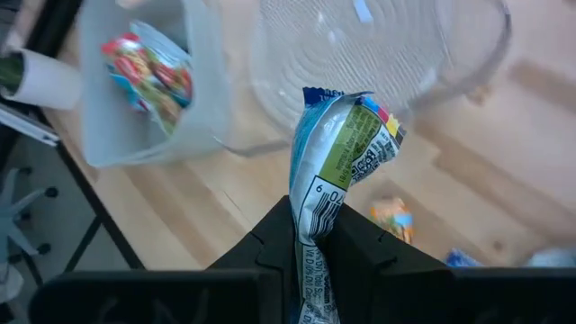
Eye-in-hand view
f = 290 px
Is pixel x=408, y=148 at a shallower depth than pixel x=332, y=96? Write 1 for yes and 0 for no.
0
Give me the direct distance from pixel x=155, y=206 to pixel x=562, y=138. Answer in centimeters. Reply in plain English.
About 40.1 cm apart.
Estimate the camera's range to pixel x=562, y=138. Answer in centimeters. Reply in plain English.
I'd estimate 20.1 cm.
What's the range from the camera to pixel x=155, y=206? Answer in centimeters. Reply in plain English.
Depth: 37.0 cm.
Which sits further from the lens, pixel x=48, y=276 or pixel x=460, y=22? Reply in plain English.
Pixel x=48, y=276 is the more distant one.
